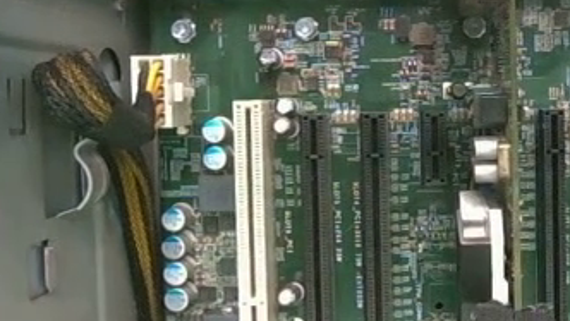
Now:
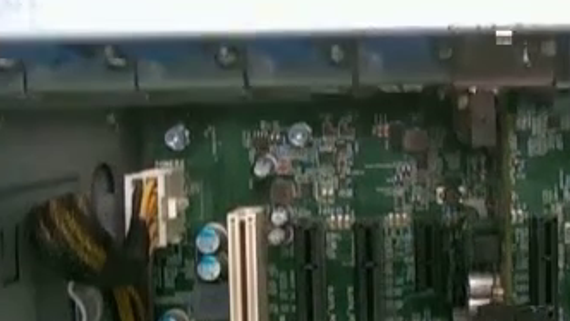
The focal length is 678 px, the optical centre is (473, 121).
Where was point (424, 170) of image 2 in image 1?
[431, 65]
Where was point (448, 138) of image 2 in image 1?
[455, 33]
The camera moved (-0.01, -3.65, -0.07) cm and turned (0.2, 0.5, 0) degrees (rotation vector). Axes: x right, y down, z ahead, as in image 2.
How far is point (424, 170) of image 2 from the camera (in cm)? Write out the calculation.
Same point in image 1: (431, 65)
Lens distortion: small
With the camera's turn undone = (431, 65) rotated by (-0.2, -0.5, 0) degrees = (425, 67)
Shift in y = 67 − 170 = -103 px
Pixels from centre = 67 − 121 = -54 px
Depth = (focal length × move down − pixels from centre × move ahead) ÷ shift = (678 × (-3.65) − (-54) × (-0.07)) ÷ (-103) = (-2474.7 − 3.78) ÷ (-103) = -2478.48 ÷ (-103) = 24.1 cm
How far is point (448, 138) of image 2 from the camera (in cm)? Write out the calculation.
Same point in image 1: (455, 33)
Lens distortion: small
With the camera's turn undone = (455, 33) rotated by (-0.2, -0.5, 0) degrees = (449, 35)
Shift in y = 35 − 138 = -103 px
Pixels from centre = 35 − 121 = -86 px
Depth = (focal length × move down − pixels from centre × move ahead) ÷ shift = (678 × (-3.65) − (-86) × (-0.07)) ÷ (-103) = (-2474.7 − 6.02) ÷ (-103) = -2480.72 ÷ (-103) = 24.1 cm
